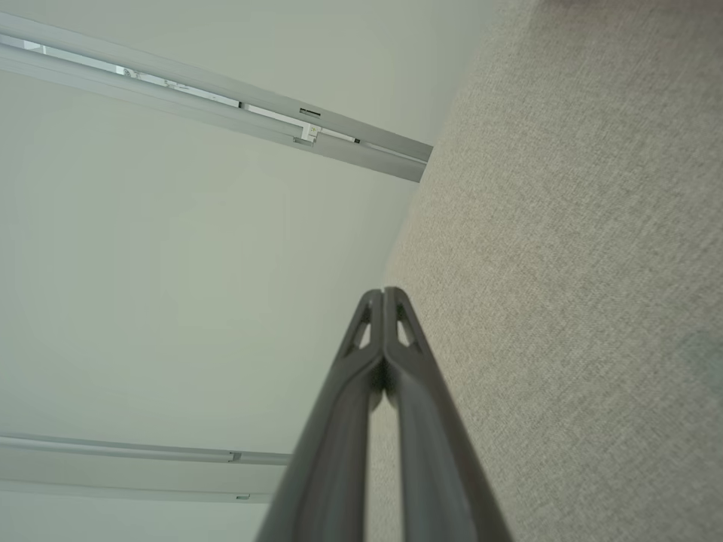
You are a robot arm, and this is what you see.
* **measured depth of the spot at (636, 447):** 0.129 m
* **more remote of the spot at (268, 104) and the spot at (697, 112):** the spot at (268, 104)
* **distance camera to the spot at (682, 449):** 0.116 m
